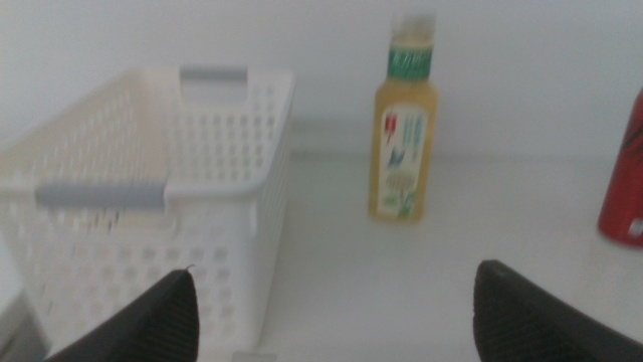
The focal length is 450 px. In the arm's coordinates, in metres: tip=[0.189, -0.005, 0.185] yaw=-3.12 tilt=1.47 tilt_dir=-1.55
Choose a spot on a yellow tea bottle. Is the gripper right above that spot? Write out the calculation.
Yellow tea bottle: at (407, 95)
Where the gripper would land: below the image
Error right in the image: about 0.076 m
Error up in the image: about 0.313 m
Image right, in the arm's axes = (cos(yaw), sin(yaw)) = (cos(-3.12), sin(-3.12)) = (-1.000, -0.022)
Image up, in the arm's axes = (-sin(yaw), cos(yaw)) = (0.022, -1.000)
Move = error right * image right + error up * image up = 0.076 * (-1.000, -0.022) + 0.313 * (0.022, -1.000) = (-0.069, -0.315) m
New position = tip + move = (0.189, -0.005) + (-0.069, -0.315) = (0.120, -0.320) m
Distance to move = sqrt((-0.069)^2 + (-0.315)^2) = 0.322 m
Lined up (within 0.02 m)? 0.322 >= 0.02, so no
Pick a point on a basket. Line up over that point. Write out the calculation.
Basket: at (96, 160)
Where the gripper would land: below the image
Error right in the image: about -0.201 m
Error up in the image: about 0.279 m
Image right, in the arm's axes = (cos(yaw), sin(yaw)) = (cos(-3.12), sin(-3.12)) = (-1.000, -0.022)
Image up, in the arm's axes = (-sin(yaw), cos(yaw)) = (0.022, -1.000)
Move = error right * image right + error up * image up = -0.201 * (-1.000, -0.022) + 0.279 * (0.022, -1.000) = (0.207, -0.275) m
New position = tip + move = (0.189, -0.005) + (0.207, -0.275) = (0.396, -0.280) m
Distance to move = sqrt(0.207^2 + (-0.275)^2) = 0.344 m
Lined up before the move (within 0.02 m)? 0.344 >= 0.02, so no
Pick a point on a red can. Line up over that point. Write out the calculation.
Red can: at (621, 212)
Where the gripper would land: below the image
Error right in the image: about 0.286 m
Error up in the image: about 0.276 m
Image right, in the arm's axes = (cos(yaw), sin(yaw)) = (cos(-3.12), sin(-3.12)) = (-1.000, -0.022)
Image up, in the arm's axes = (-sin(yaw), cos(yaw)) = (0.022, -1.000)
Move = error right * image right + error up * image up = 0.286 * (-1.000, -0.022) + 0.276 * (0.022, -1.000) = (-0.280, -0.282) m
New position = tip + move = (0.189, -0.005) + (-0.280, -0.282) = (-0.091, -0.287) m
Distance to move = sqrt((-0.280)^2 + (-0.282)^2) = 0.397 m
Lined up before the move (within 0.02 m)? 0.397 >= 0.02, so no
